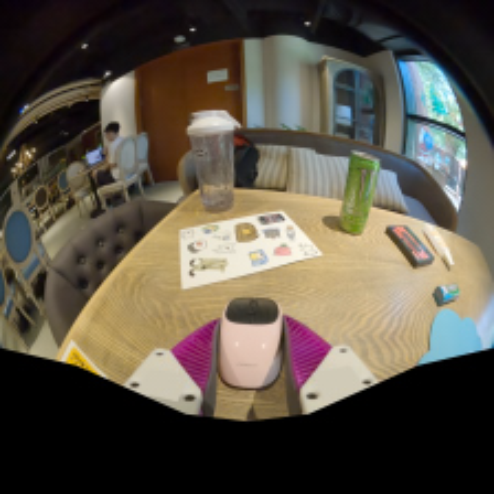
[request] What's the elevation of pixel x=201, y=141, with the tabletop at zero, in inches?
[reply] About 6.1 inches.
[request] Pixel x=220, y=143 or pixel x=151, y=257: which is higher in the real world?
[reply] Pixel x=220, y=143.
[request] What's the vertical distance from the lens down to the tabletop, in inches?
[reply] About 7.7 inches.
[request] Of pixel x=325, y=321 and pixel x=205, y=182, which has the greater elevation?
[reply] Pixel x=205, y=182.
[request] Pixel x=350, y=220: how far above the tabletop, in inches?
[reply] About 1.0 inches.
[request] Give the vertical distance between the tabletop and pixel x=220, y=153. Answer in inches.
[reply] About 5.0 inches.
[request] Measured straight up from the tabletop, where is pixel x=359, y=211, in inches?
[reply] About 1.9 inches.
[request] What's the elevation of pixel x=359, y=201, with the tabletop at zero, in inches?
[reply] About 2.7 inches.
